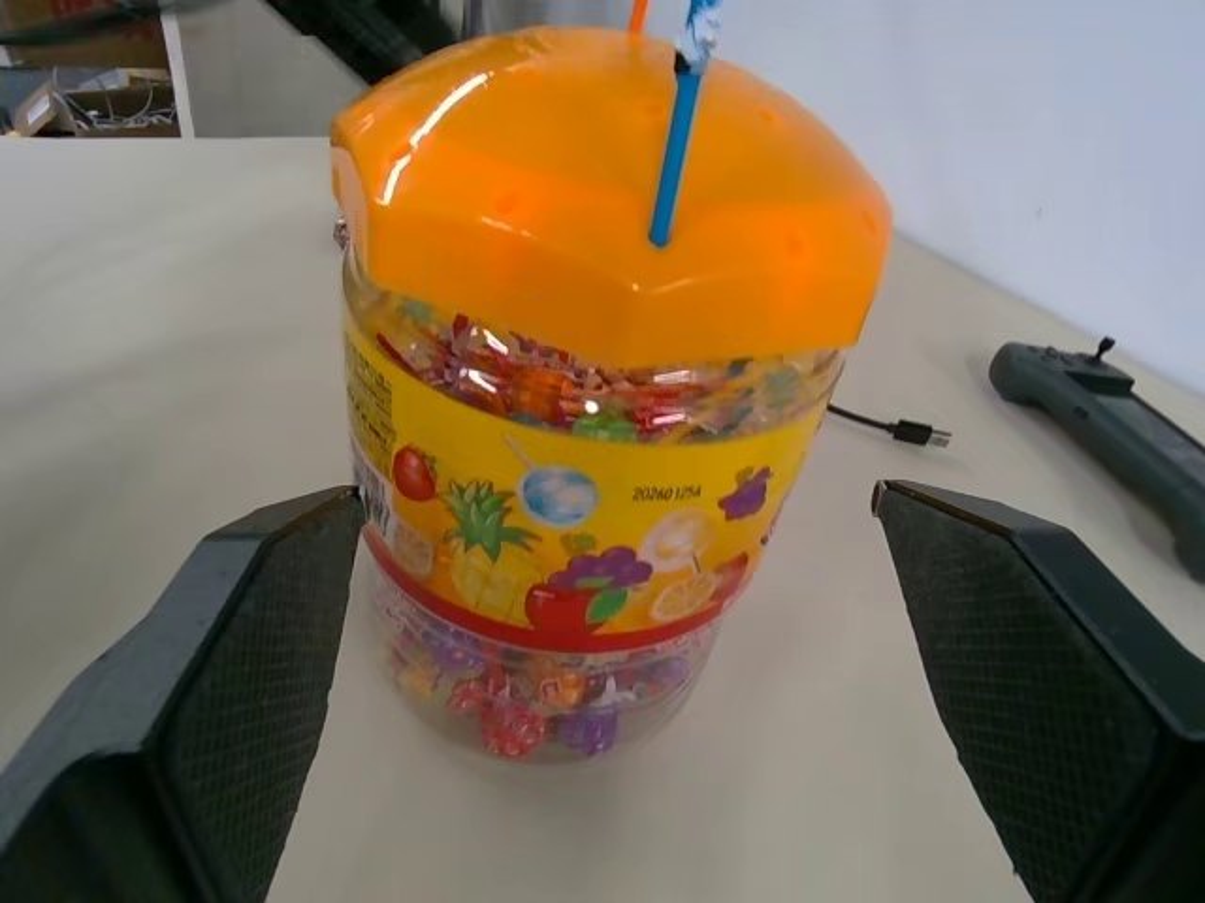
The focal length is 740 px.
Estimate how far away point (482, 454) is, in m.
0.155
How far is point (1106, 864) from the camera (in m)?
0.060
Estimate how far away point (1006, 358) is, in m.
0.468
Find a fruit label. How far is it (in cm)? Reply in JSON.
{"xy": [565, 537], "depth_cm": 16.4}
